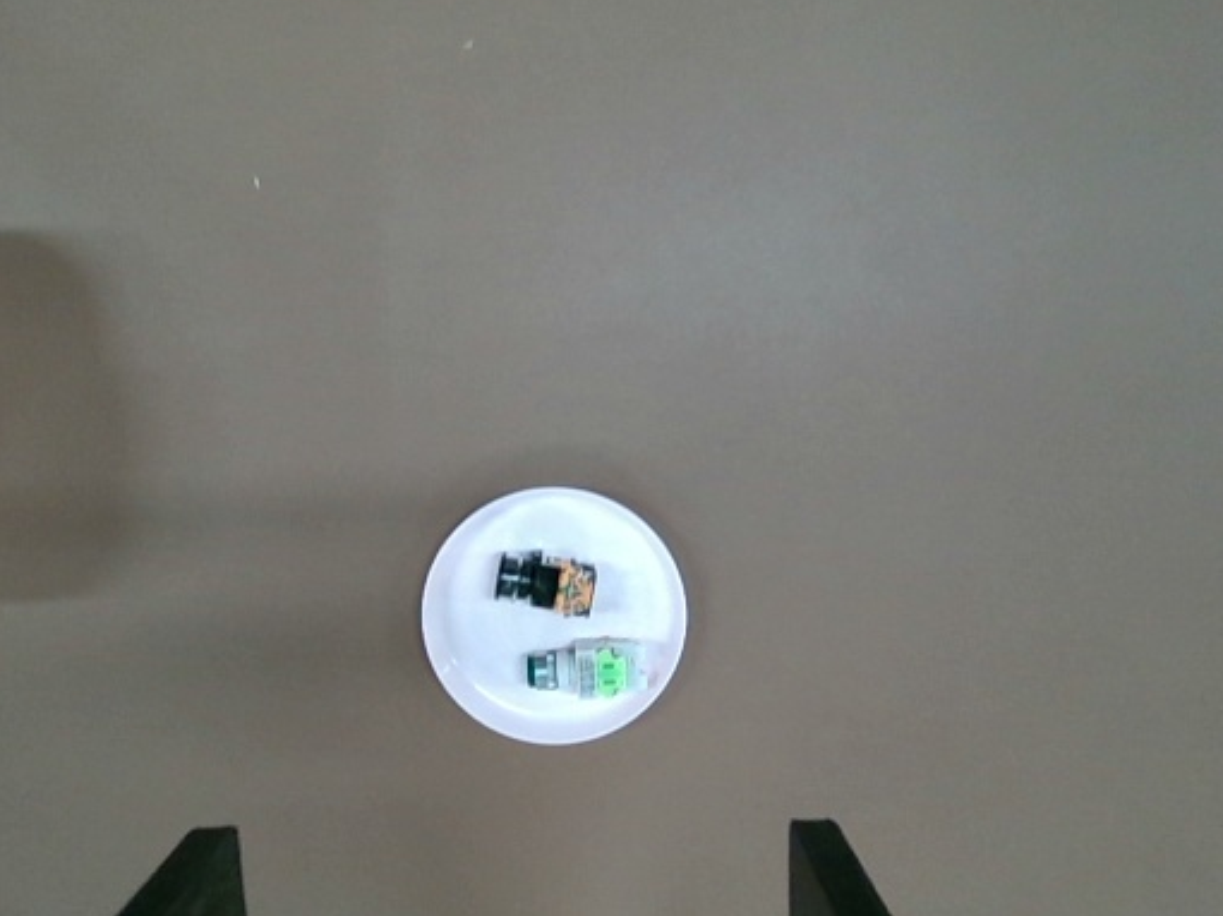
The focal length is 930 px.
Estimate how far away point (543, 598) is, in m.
0.64
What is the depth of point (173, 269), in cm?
62.7
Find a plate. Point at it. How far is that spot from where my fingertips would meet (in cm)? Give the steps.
Where the fingertips would meet: pixel (515, 840), depth ≈ 16.4 cm
Plate: pixel (478, 636), depth ≈ 66.0 cm
Ahead = object depth - fingertip depth = 66.0 - 16.4 = 49.6 cm
Right of the fingertips ≈ -5.9 cm
Down from the fingertips ≈ 3.5 cm
Total distance = √(ahead² + right² + down²) = √(49.6² + (-5.9)² + 3.5²) = 50.1 cm
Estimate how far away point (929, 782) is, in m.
0.68
